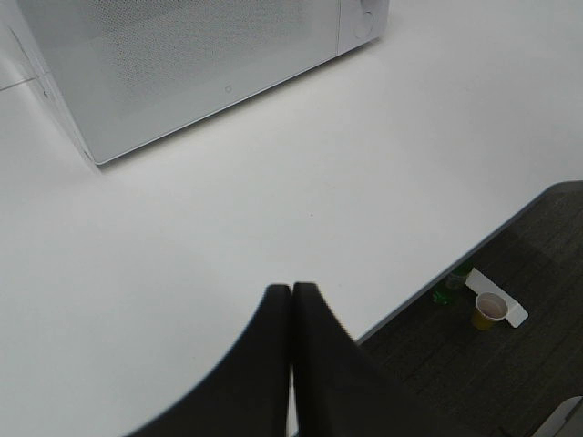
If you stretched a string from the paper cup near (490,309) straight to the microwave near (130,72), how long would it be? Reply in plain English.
Around 105.3 centimeters, point to point.

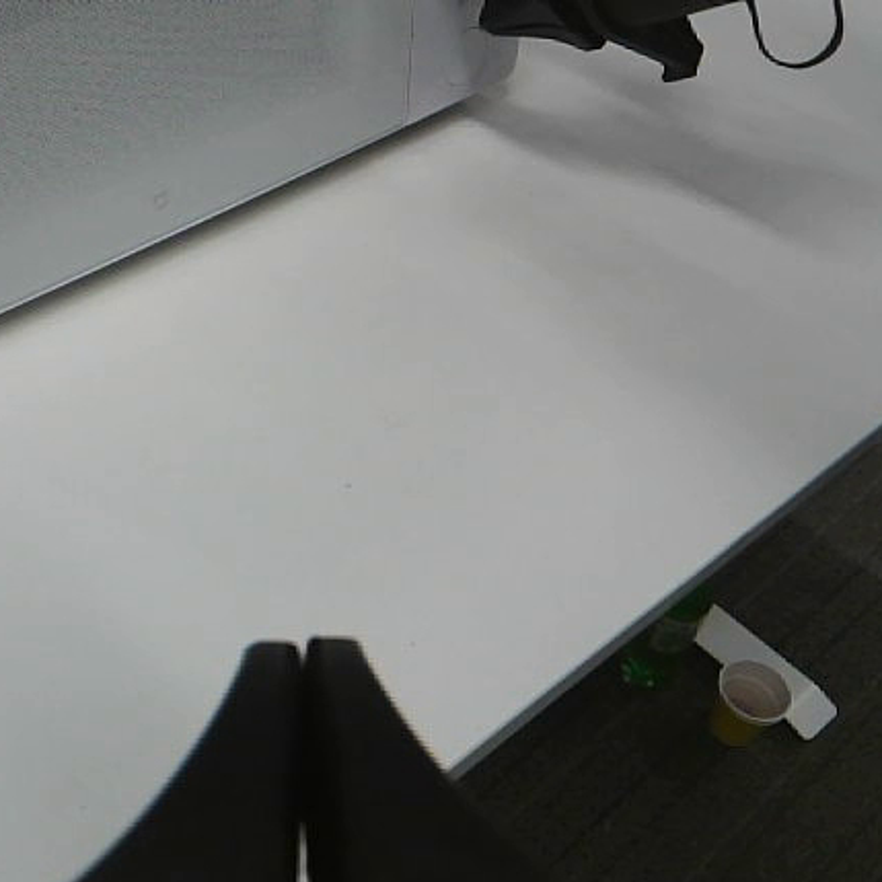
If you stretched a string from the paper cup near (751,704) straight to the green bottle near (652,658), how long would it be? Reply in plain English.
Around 11.3 centimeters, point to point.

